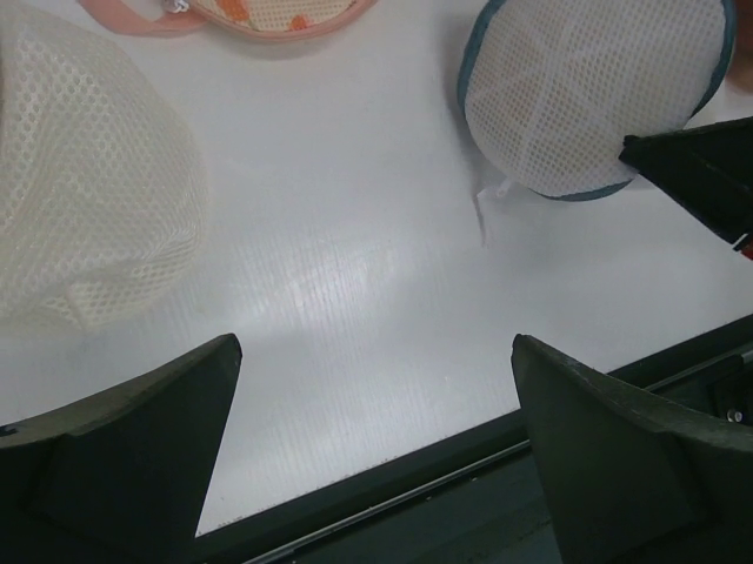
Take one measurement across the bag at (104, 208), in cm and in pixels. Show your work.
Actual size: about 15.0 cm
Edge pixels: (104, 39), (104, 322)
Apparent size = 322 - 39 = 283 px
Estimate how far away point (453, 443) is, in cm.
35.4
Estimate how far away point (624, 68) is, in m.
0.265
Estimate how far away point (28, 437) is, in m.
0.068
